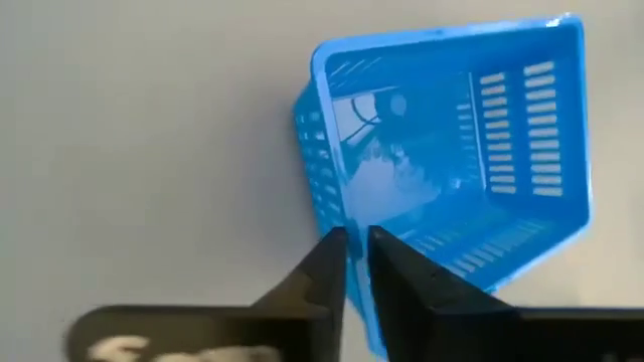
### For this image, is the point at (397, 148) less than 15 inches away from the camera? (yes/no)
Yes.

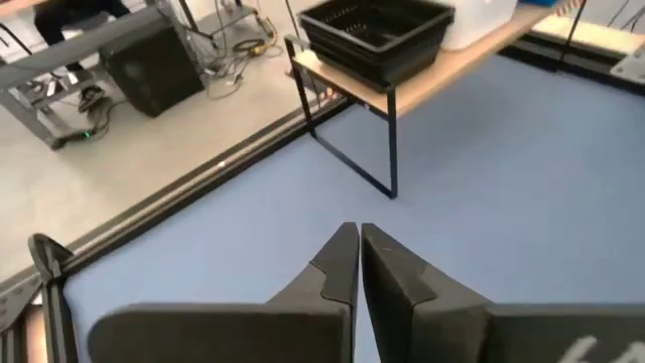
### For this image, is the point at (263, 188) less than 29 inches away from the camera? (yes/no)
Yes.

